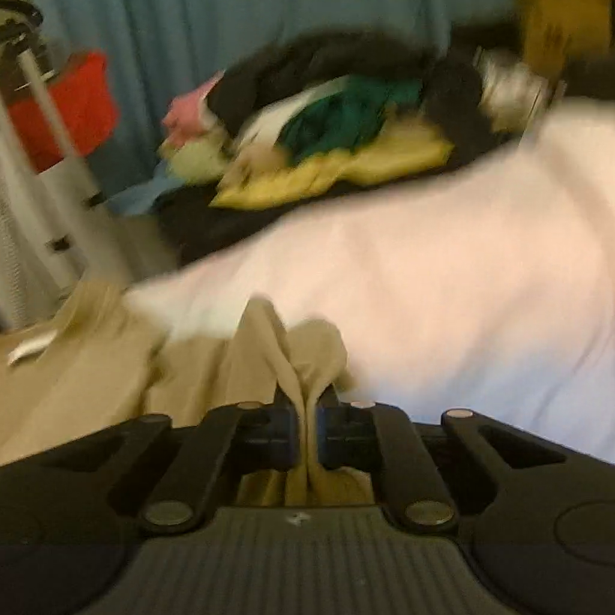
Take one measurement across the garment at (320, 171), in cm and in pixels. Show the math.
Physical size ≈ 44.1 cm
Endpoints: (213, 203), (441, 136)
Size in pixels = sqrt((441 - 213)^2 + (203 - 136)^2) = 238 px
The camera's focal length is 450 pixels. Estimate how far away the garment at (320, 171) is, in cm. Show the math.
Depth = focal length * physical size / size in pixels = 450 * 44.1 / 238 = 83.4 cm
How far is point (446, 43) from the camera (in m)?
1.08
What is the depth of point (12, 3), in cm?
64.7
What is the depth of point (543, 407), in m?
0.16
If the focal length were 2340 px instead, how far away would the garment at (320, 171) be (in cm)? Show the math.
Depth = focal length * physical size / size in pixels = 2340 * 44.1 / 238 = 433.6 cm
